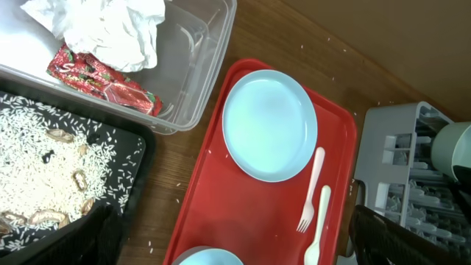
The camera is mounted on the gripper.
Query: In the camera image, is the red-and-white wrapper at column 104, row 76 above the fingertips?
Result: yes
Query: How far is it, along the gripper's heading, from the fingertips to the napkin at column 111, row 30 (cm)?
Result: 23.7 cm
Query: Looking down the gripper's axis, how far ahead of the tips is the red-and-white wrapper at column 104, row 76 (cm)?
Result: 23.2 cm
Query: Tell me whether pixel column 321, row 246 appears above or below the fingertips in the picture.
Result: below
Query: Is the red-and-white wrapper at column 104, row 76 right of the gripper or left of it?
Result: left
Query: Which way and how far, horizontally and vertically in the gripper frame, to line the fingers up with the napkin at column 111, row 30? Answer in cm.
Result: 14.8 cm to the left, 5.8 cm up
